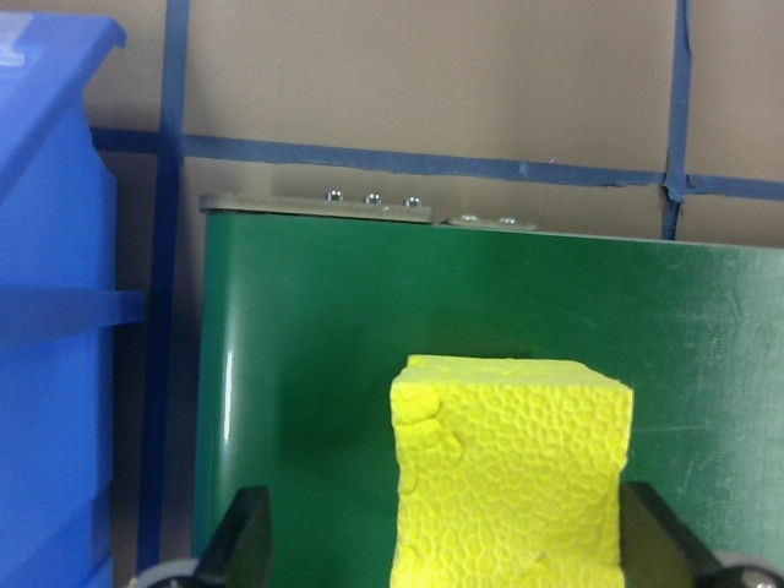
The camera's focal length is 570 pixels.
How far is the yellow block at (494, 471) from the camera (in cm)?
14.3
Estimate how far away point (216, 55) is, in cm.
25.7
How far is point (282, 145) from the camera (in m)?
0.26
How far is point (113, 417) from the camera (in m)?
0.25
